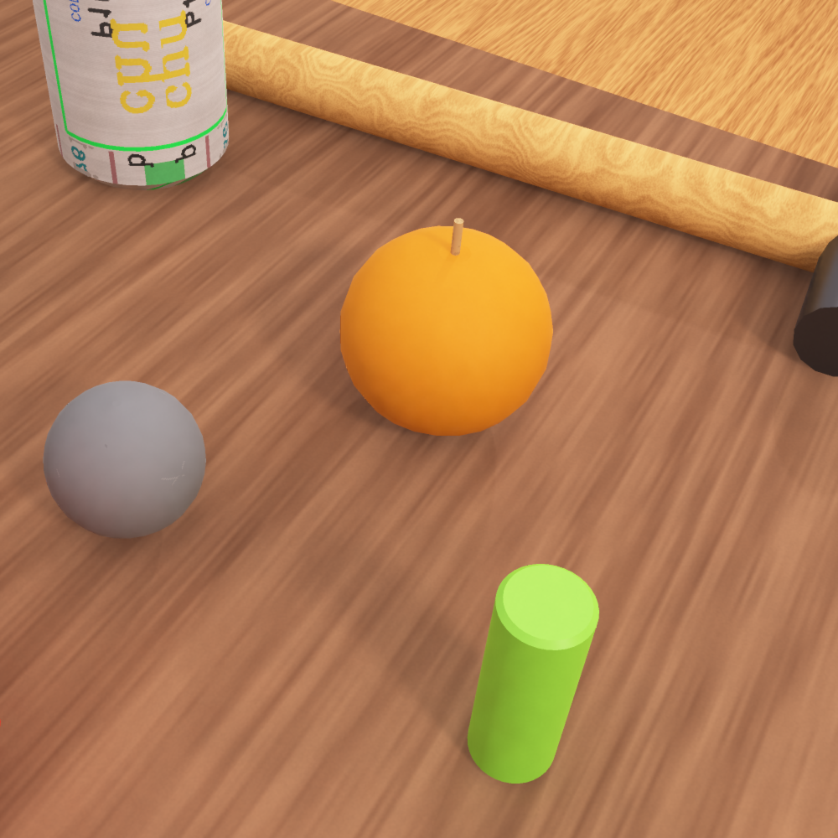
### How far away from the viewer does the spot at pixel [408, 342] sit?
Roughly 29.1 cm from the viewpoint.

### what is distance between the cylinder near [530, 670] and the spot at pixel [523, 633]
Looks like 1.0 cm.

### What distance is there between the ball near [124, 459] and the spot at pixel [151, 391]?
Close to 2.1 cm.

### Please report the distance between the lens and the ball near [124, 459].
Estimated at 26.6 cm.

